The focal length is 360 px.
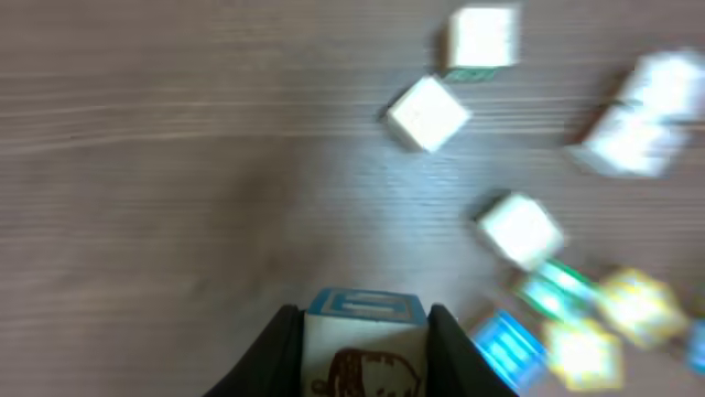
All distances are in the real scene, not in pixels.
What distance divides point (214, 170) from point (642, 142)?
0.831 ft

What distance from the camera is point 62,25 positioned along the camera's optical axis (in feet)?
0.726

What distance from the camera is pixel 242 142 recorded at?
22.6 centimetres

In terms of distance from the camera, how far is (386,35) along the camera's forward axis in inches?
8.84

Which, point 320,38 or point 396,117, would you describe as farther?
point 320,38

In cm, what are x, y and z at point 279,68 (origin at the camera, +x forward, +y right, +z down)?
(22.4, -4.7, -8.2)

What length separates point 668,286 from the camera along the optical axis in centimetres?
23.4

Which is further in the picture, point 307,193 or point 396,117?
point 307,193

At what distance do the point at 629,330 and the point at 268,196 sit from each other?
0.229 meters

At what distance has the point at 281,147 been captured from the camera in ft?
0.743

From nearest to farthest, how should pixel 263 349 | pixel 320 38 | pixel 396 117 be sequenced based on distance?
pixel 263 349
pixel 396 117
pixel 320 38

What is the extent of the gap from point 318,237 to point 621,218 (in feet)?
0.651

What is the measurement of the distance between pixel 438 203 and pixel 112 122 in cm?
21.3

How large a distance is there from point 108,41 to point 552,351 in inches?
12.87

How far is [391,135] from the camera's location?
22.7 centimetres

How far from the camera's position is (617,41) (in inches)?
8.93

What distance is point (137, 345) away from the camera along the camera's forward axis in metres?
0.231

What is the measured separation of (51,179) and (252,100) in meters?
0.138

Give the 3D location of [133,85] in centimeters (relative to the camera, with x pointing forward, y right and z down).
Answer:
(22.4, -13.9, -7.2)

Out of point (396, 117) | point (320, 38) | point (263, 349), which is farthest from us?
point (320, 38)

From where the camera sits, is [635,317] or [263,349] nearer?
[263,349]

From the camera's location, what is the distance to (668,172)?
23.1 cm

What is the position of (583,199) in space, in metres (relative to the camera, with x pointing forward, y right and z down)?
(0.231, 0.149, 0.000)
